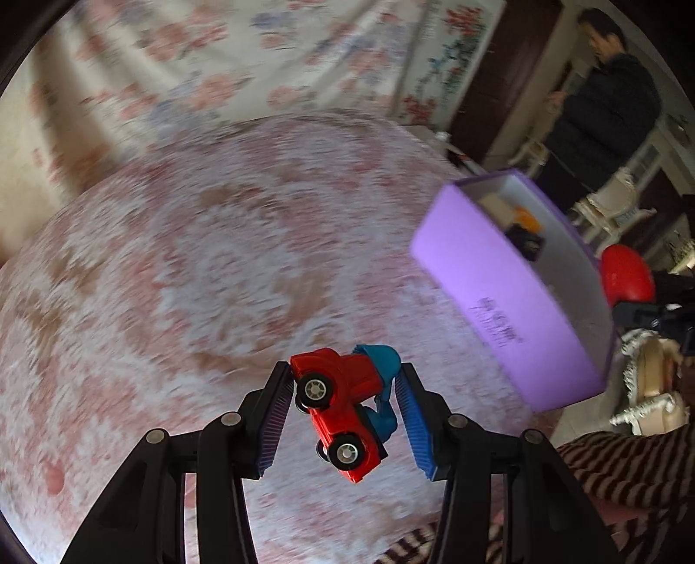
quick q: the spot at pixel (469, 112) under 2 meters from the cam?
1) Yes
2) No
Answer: 1
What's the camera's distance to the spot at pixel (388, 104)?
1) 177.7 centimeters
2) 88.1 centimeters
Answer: 2
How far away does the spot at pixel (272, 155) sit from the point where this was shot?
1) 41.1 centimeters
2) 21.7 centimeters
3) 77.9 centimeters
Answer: 1
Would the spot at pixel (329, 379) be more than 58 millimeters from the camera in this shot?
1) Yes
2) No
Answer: 1
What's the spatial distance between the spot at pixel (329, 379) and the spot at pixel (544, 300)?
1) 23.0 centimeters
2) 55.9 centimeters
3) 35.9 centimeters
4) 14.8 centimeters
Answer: 1
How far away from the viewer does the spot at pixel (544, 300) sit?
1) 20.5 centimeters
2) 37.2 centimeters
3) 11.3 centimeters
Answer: 1
